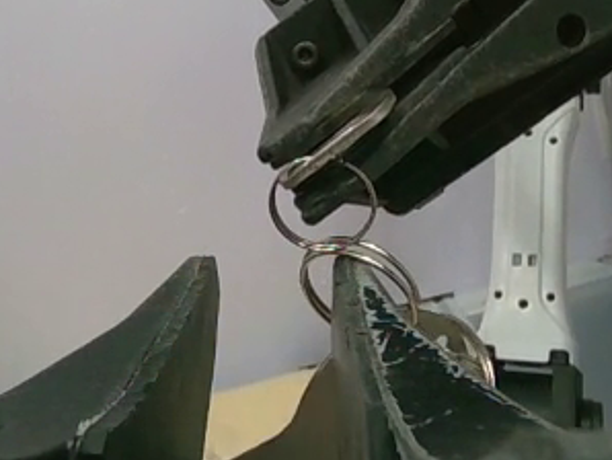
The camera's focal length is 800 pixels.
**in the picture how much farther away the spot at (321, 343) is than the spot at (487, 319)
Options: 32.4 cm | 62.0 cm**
32.4 cm

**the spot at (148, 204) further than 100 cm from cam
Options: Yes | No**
No

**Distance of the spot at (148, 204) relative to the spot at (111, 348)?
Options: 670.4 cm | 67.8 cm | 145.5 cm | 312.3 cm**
67.8 cm

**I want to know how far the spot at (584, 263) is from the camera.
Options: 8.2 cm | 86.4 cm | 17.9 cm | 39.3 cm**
86.4 cm

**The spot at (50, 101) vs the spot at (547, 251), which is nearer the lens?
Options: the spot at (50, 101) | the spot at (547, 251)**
the spot at (547, 251)

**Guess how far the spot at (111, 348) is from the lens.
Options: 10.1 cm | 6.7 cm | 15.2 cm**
10.1 cm

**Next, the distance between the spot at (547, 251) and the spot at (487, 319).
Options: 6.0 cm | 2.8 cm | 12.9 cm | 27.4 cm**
6.0 cm

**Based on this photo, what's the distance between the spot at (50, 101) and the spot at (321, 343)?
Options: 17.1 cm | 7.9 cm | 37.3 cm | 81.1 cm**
37.3 cm

